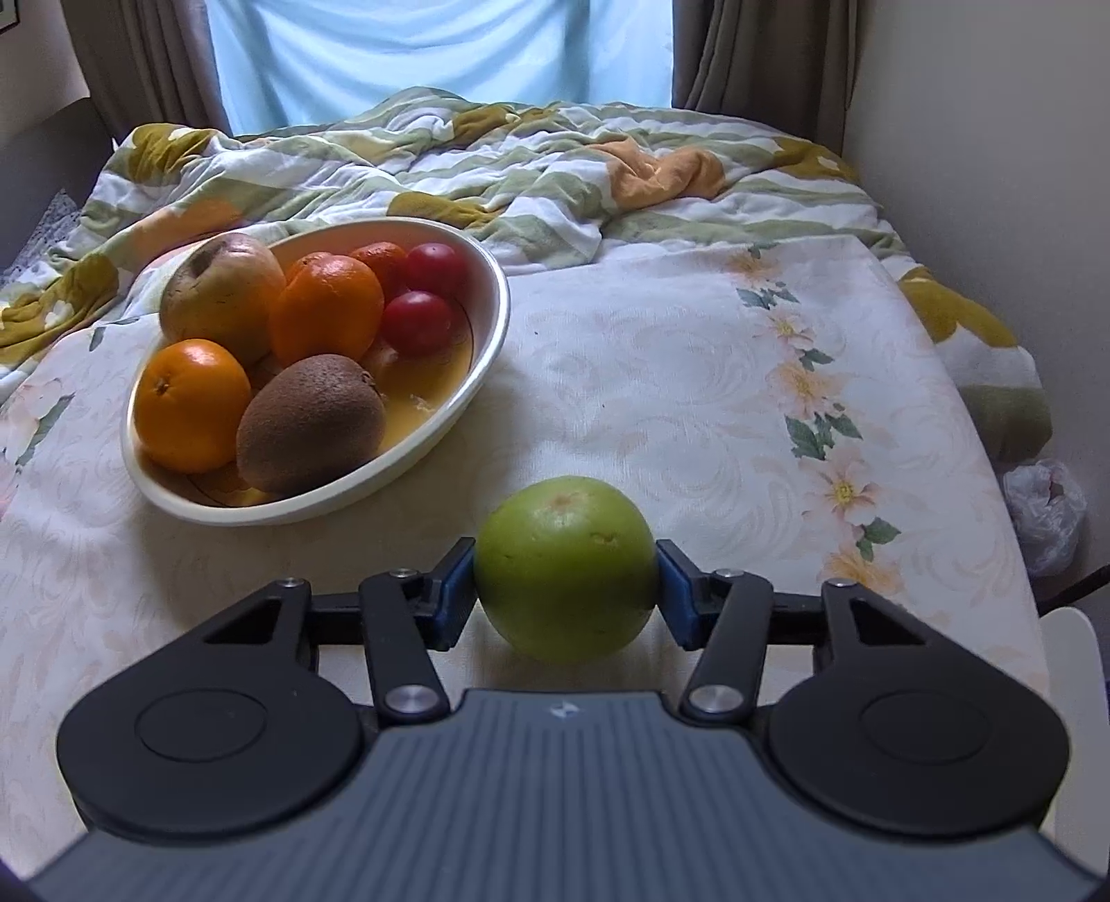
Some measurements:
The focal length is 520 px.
Operator: How wide should I open the fingers to get around the green apple? Reply in plain English.
Robot: Somewhere near 43 mm.
Operator: Could you estimate how far the bowl is from the camera? Reply in plain English.
Robot: 226 mm.
